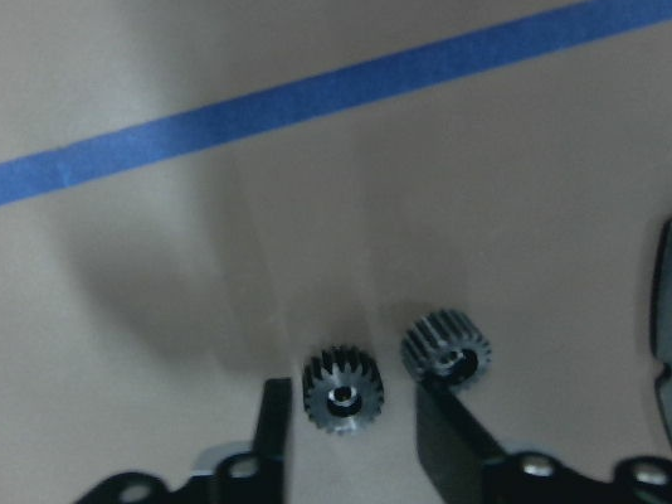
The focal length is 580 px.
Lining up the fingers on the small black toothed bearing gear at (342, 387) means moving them 0.5 centimetres to the left and 0.9 centimetres up.
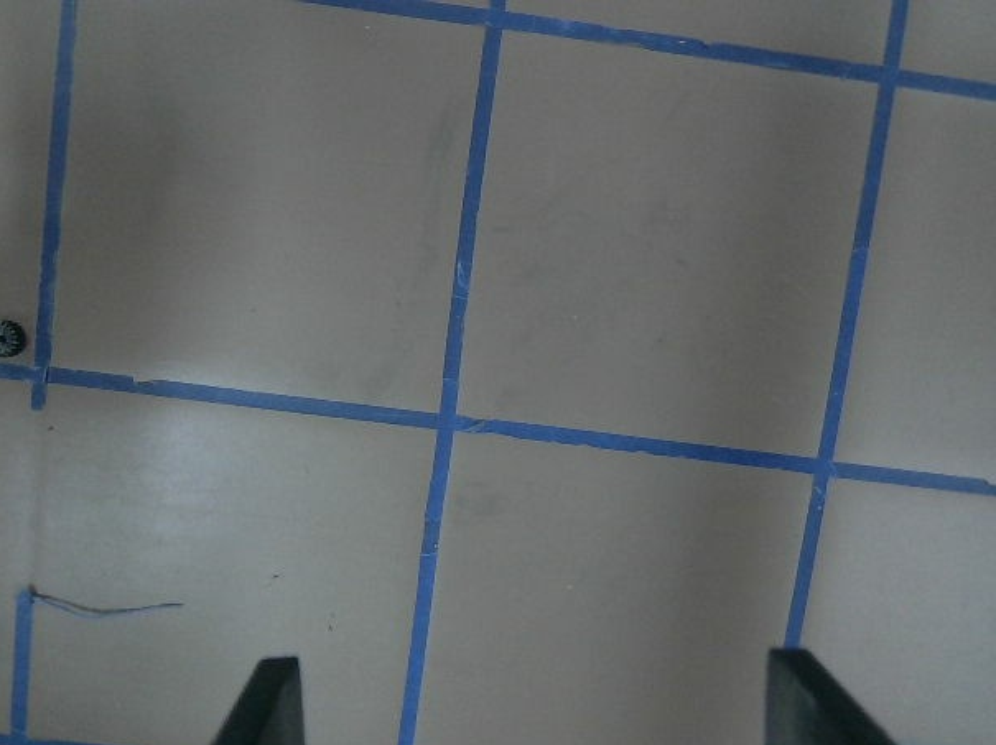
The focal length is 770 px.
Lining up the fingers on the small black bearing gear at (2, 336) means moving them 29.4 centimetres to the left and 5.9 centimetres up.
